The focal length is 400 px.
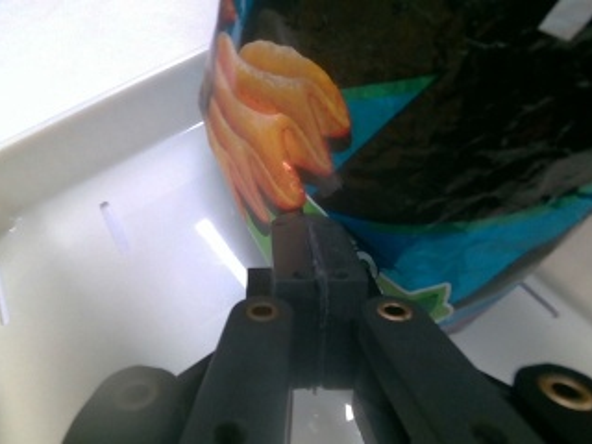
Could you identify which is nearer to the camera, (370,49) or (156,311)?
(370,49)

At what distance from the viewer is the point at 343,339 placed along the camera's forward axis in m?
0.076

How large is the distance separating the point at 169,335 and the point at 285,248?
0.089 m

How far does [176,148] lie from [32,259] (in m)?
0.084

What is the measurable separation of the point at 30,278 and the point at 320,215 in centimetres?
14.7

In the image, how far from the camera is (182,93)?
197 mm

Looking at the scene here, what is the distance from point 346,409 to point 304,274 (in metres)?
0.075

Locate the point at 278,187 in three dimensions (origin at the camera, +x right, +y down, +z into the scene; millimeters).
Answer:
(-4, -8, 88)

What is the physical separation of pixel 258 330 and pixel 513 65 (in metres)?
0.057

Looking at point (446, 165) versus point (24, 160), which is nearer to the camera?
point (446, 165)

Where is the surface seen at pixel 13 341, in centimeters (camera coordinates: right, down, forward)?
(-11.2, 4.7, 15.1)

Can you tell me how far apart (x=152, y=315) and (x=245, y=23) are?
11.5cm

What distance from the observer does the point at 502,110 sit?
6.8 cm

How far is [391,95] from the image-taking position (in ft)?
0.244

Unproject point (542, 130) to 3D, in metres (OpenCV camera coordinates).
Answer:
(0.040, -0.015, 0.067)

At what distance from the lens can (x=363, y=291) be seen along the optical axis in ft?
0.239

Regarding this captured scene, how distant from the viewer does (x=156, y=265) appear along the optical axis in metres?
0.164

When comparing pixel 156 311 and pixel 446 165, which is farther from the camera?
pixel 156 311

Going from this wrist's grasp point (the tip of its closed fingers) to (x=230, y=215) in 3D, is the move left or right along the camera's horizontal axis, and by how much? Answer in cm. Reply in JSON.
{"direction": "left", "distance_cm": 3.0}

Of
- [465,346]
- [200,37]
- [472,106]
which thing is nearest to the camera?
[472,106]

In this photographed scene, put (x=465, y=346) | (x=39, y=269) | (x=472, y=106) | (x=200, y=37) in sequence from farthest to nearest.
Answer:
(x=200, y=37)
(x=39, y=269)
(x=465, y=346)
(x=472, y=106)

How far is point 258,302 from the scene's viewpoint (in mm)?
72

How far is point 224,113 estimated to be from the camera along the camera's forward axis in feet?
0.321

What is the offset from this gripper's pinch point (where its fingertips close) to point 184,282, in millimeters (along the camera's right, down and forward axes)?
(-46, 18, 46)

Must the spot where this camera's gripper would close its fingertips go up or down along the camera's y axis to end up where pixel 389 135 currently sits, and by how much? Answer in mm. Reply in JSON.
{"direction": "up", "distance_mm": 23}

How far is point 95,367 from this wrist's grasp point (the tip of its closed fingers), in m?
0.094

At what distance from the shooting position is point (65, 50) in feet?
0.868
